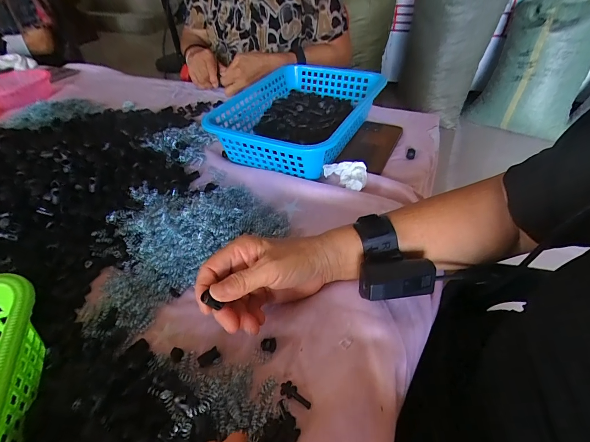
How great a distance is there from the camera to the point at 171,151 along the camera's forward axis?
534mm

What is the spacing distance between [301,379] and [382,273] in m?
0.12

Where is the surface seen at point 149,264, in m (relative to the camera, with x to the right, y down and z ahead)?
(-0.166, 0.049, 0.356)

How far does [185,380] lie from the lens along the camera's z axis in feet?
0.90

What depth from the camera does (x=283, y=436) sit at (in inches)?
9.50

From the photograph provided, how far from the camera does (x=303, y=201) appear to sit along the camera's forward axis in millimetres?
444

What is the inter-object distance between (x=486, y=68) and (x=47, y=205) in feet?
6.09

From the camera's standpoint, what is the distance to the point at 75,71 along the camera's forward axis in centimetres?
98.1

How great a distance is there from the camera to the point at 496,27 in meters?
1.40

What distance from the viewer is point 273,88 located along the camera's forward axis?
2.046 ft

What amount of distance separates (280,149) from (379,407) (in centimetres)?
31.5

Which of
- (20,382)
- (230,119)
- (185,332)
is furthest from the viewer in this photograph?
(230,119)

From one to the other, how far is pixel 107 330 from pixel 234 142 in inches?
11.70

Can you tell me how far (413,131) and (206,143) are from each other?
0.38 m

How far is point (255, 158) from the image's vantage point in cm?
48.4

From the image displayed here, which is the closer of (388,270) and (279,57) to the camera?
(388,270)

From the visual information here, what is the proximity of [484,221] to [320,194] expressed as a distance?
0.20m

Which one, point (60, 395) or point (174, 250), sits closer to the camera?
point (60, 395)

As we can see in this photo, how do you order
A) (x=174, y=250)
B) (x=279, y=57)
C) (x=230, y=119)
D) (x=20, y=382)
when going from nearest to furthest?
(x=20, y=382) → (x=174, y=250) → (x=230, y=119) → (x=279, y=57)

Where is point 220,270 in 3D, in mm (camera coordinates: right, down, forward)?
(-69, 46, 289)

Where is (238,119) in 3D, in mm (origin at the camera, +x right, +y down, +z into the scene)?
(-99, -177, 542)

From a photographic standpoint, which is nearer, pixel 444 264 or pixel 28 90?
pixel 444 264

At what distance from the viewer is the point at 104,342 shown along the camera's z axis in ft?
0.97
